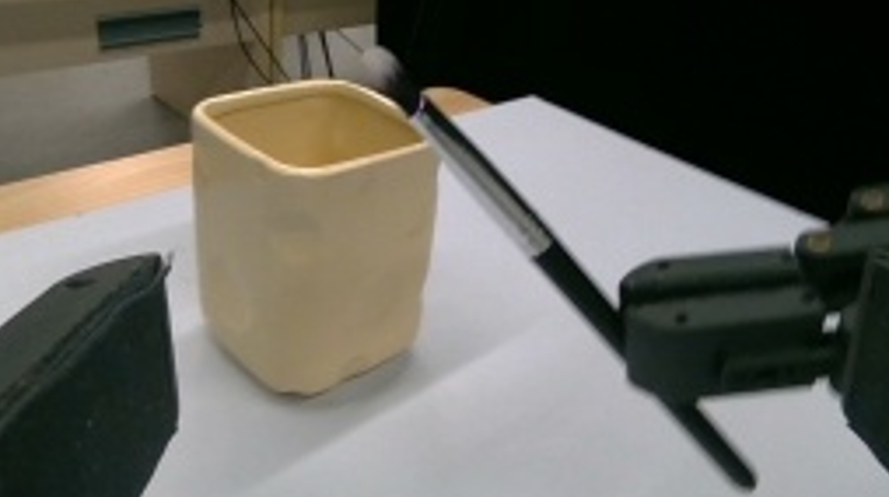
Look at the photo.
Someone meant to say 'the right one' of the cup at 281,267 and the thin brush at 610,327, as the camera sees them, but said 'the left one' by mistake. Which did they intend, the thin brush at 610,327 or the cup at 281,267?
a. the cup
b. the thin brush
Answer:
b. the thin brush
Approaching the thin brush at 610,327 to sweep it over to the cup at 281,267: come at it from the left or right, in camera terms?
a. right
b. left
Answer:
a. right
